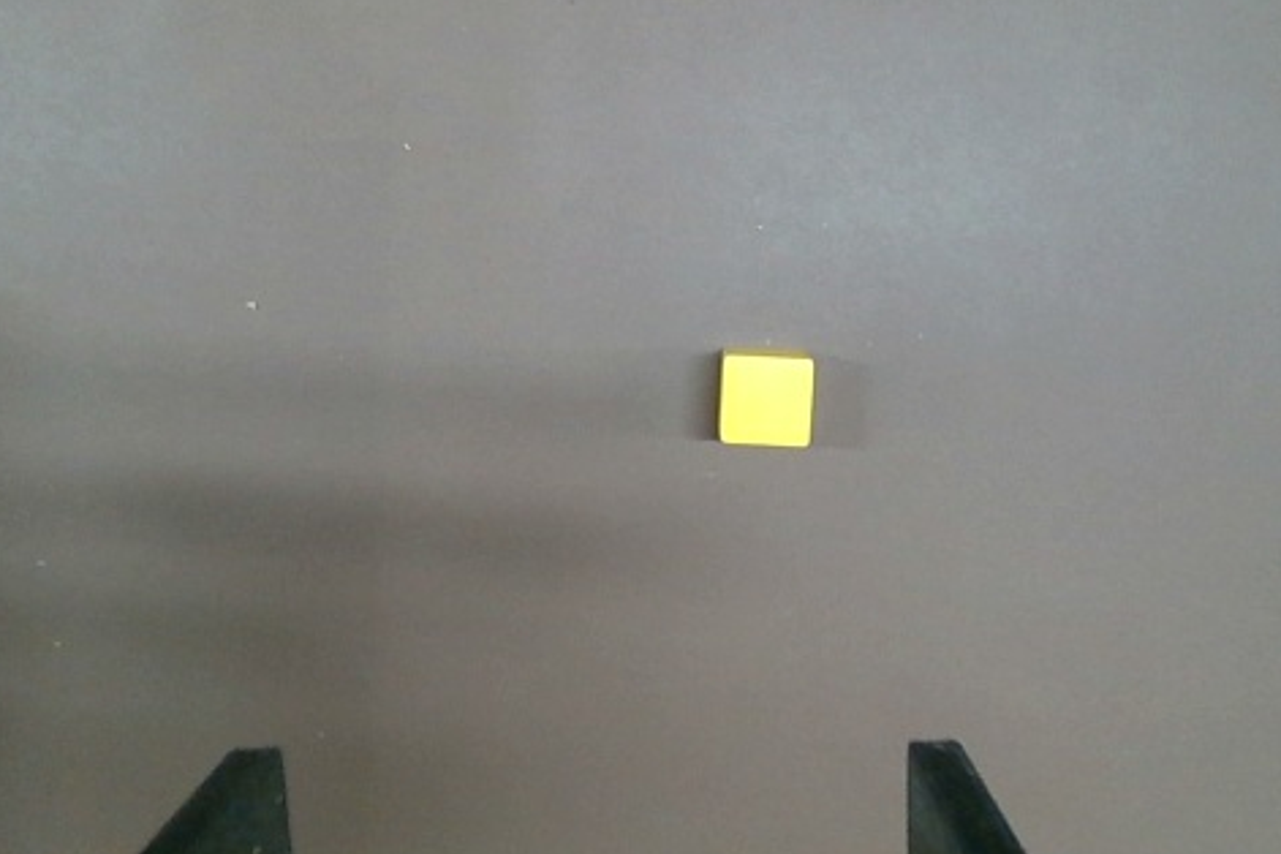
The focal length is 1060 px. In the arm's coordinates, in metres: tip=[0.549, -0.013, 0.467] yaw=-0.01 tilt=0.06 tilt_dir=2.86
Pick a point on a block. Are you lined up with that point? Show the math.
Block: pixel (765, 387)
Going straight down, the gripper lands at: (688, 400)
Gap right in the image ≈ 0.044 m
Gap up in the image ≈ 0.012 m
Image right, in the arm's axes = (cos(yaw), sin(yaw)) = (cos(-0.01), sin(-0.01)) = (1.000, -0.010)
Image up, in the arm's axes = (-sin(yaw), cos(yaw)) = (0.010, 1.000)
Move = gap right × image right + gap up × image up = 0.044 × (1.000, -0.010) + 0.012 × (0.010, 1.000) = (0.044, 0.012) m
New position = tip + move = (0.549, -0.013) + (0.044, 0.012) = (0.593, -0.001) m
Distance to move = √(0.044² + 0.012²) = 0.046 m
Lined up (within 0.02 m)? 0.046 ≥ 0.02, so no
